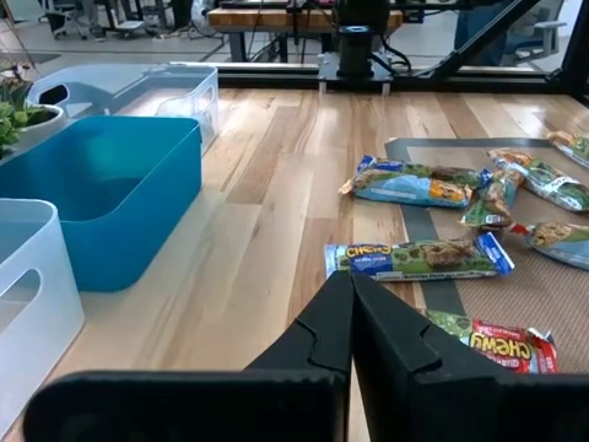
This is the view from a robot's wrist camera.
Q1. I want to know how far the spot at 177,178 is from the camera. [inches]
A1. Roughly 14.1 in

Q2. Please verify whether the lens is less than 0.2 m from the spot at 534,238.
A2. No

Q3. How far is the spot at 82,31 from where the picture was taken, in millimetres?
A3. Roughly 3957 mm

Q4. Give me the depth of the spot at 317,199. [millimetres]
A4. Roughly 404 mm

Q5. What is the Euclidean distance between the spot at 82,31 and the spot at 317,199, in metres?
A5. Roughly 4.487 m

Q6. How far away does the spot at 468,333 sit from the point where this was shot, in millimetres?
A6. Roughly 233 mm

